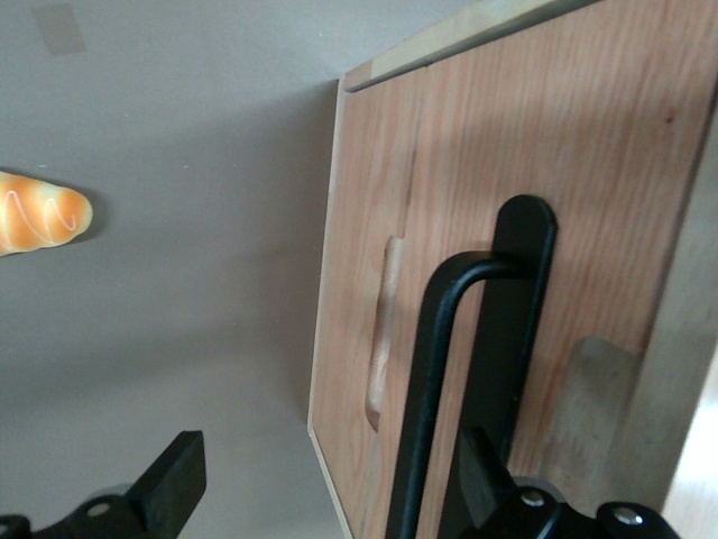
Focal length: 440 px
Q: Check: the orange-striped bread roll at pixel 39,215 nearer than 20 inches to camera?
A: Yep
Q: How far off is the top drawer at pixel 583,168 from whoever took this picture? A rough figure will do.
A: About 5 inches.
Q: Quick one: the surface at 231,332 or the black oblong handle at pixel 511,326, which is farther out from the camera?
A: The surface at 231,332, I'd say.
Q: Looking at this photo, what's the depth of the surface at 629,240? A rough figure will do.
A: About 4 inches from the camera.
